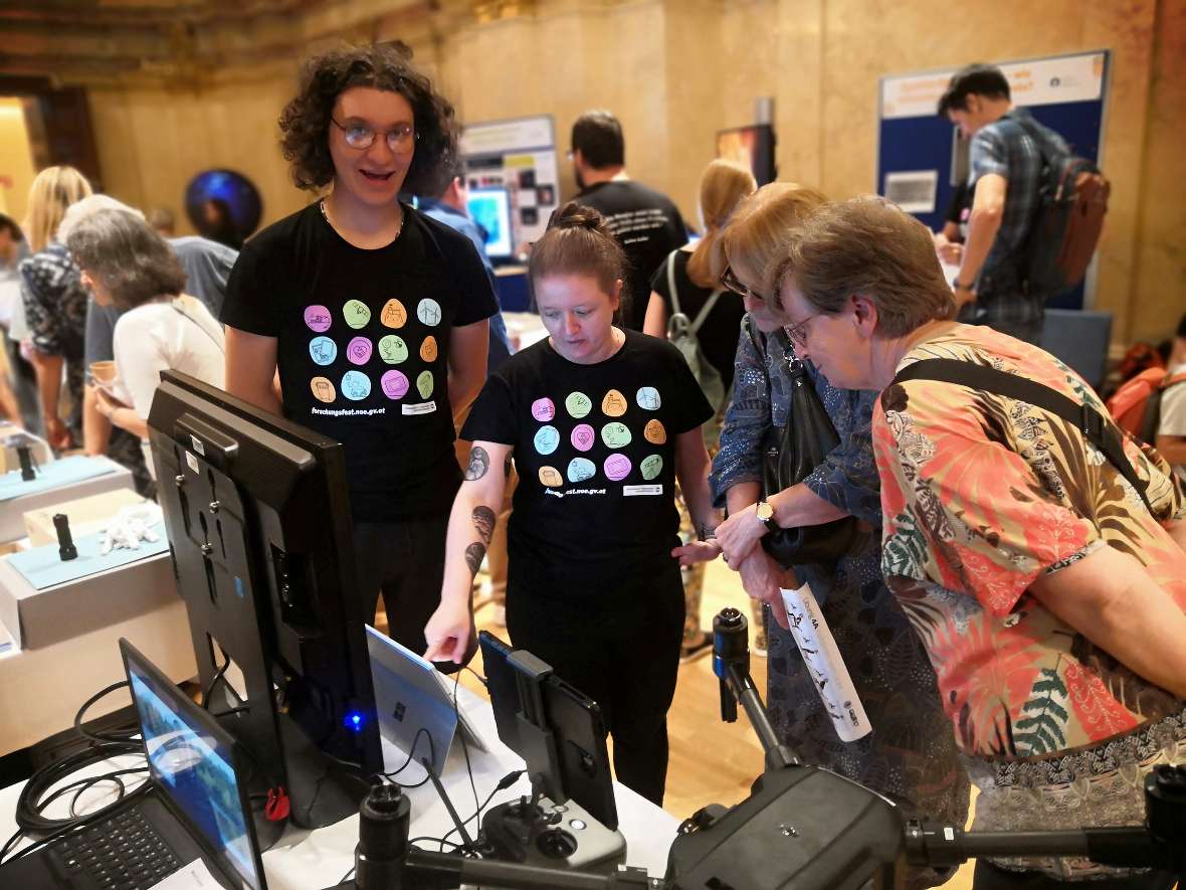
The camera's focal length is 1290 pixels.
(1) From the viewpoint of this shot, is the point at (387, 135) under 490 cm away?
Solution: yes
